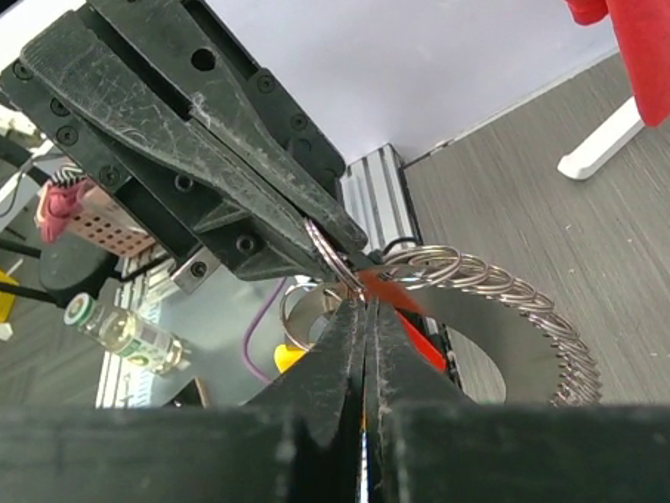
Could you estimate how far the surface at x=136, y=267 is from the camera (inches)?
44.4

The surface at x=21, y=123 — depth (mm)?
1302

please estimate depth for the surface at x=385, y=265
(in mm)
160

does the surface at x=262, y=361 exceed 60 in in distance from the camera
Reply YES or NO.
NO

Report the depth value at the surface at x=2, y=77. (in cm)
18.8

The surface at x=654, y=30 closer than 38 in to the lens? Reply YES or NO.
YES

